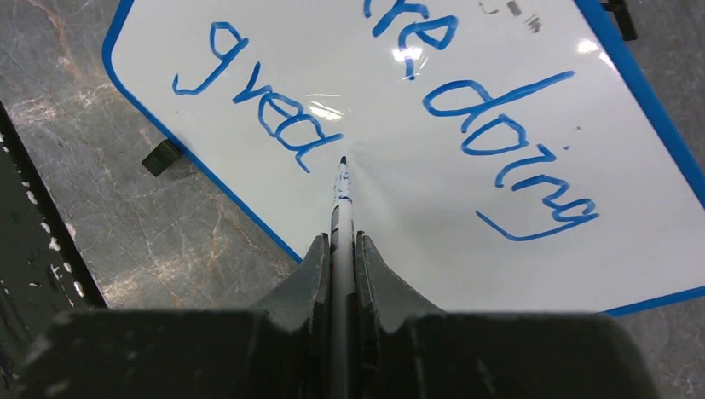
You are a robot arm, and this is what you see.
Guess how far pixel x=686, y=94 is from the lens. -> 14.2 inches
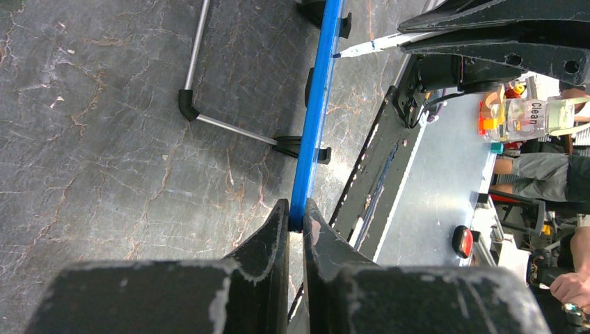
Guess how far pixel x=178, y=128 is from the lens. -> 9.5 inches
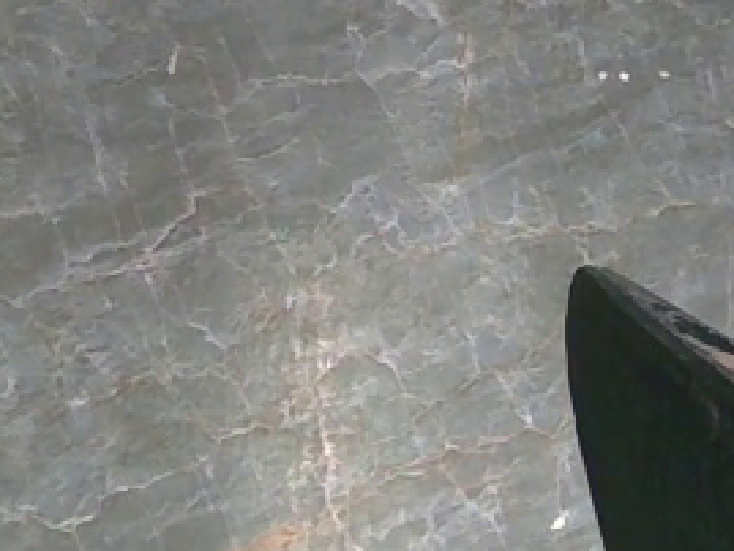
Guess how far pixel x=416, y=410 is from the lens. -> 13.4 inches
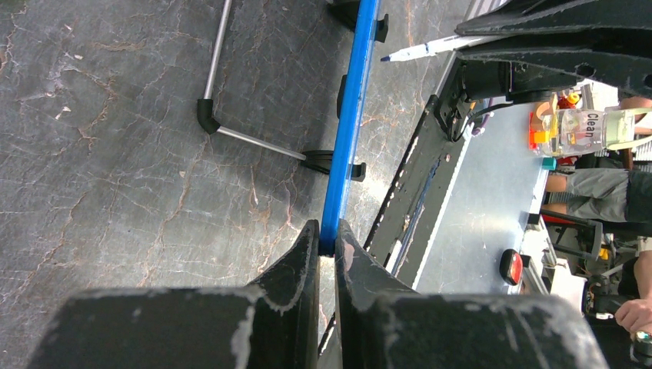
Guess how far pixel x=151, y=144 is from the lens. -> 8.7 inches
